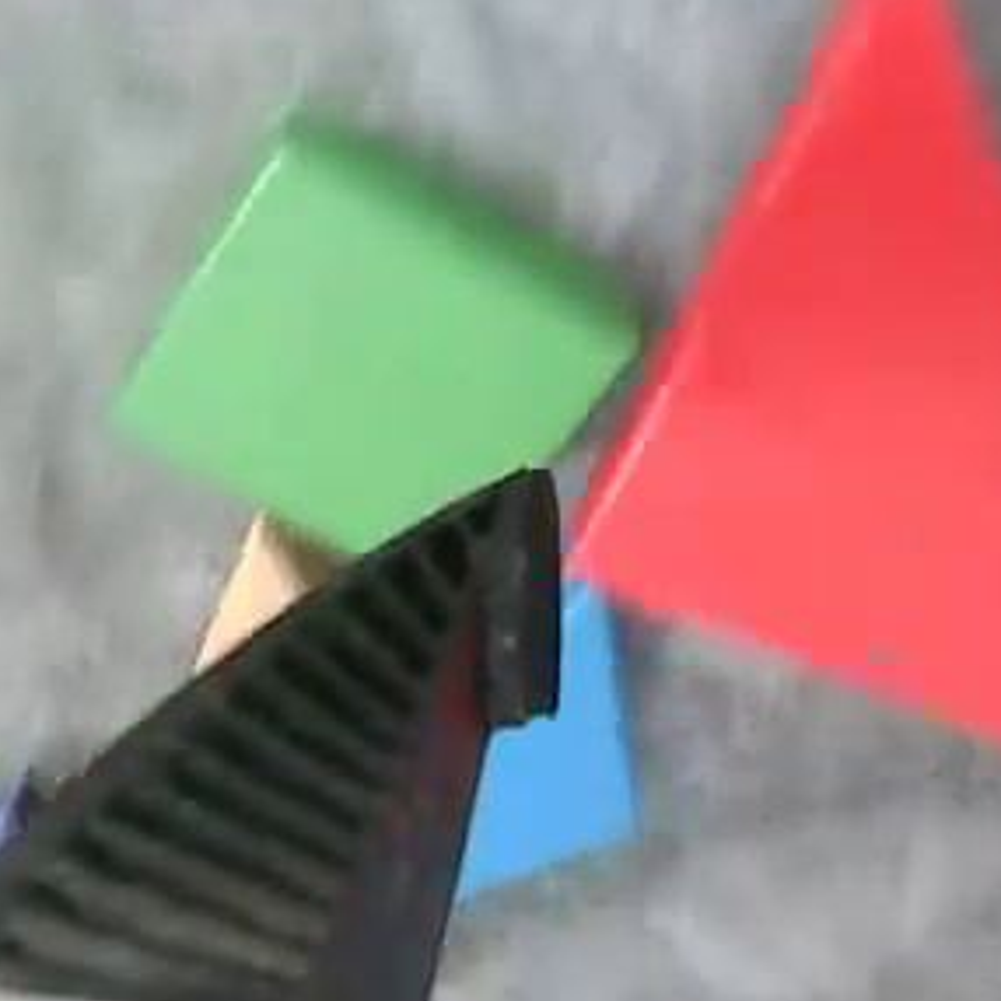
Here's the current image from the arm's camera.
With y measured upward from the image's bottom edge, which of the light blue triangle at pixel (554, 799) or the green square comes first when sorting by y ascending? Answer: The light blue triangle
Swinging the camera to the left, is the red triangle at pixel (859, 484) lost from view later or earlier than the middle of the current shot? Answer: Earlier
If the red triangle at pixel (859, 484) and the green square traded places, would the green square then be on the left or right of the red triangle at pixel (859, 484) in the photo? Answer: Right
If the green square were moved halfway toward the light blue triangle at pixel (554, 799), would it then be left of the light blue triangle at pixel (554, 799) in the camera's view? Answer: Yes
